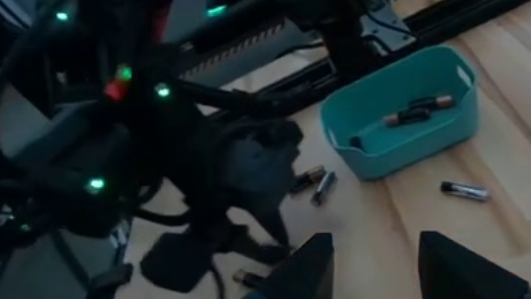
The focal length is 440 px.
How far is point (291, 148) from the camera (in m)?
0.344
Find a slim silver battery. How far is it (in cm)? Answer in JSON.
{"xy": [473, 191], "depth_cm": 38.0}
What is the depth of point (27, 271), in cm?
218.1
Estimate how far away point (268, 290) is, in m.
0.074
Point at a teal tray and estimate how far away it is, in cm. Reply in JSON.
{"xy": [434, 73], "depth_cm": 47.9}
